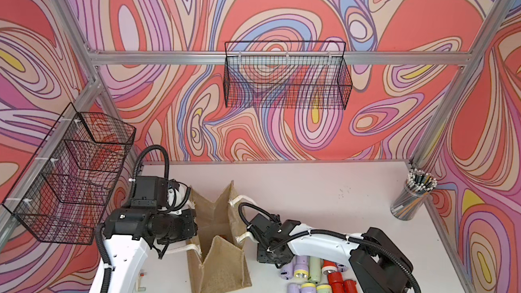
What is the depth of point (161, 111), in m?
1.073
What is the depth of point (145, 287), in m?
0.894
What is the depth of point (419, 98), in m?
1.050
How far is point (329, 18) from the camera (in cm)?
84.9
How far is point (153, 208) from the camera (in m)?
0.564
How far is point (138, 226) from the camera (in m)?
0.496
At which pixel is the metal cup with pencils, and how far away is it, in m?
(418, 184), 0.920 m
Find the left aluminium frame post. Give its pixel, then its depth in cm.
(100, 78), 94.6 cm
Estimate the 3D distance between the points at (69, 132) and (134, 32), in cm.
35.2
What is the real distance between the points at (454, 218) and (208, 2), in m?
1.050
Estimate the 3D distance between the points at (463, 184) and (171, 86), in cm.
103.8
